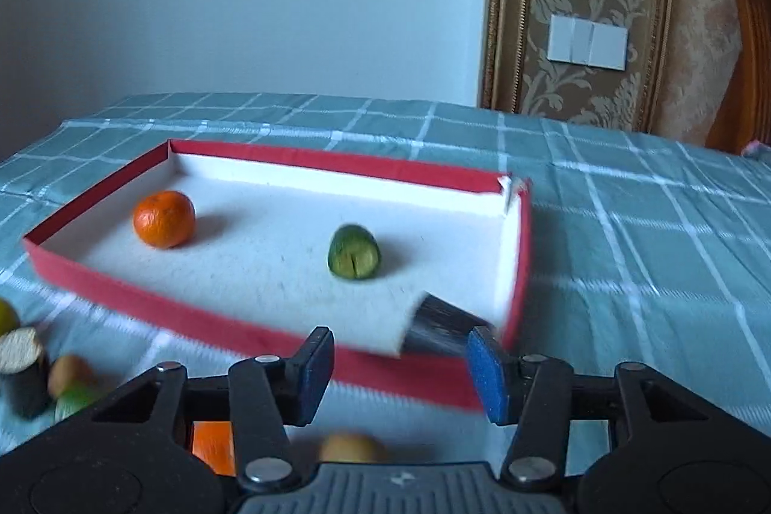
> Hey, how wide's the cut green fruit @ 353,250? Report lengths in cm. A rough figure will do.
3 centimetres
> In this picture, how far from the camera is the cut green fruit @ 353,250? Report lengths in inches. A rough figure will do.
It's about 10 inches away.
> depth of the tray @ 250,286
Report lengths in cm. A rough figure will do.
The tray @ 250,286 sits about 26 centimetres away.
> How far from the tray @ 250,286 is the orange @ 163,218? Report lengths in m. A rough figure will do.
Best guess: 0.08 metres.
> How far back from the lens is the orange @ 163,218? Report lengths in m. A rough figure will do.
Around 0.27 metres.
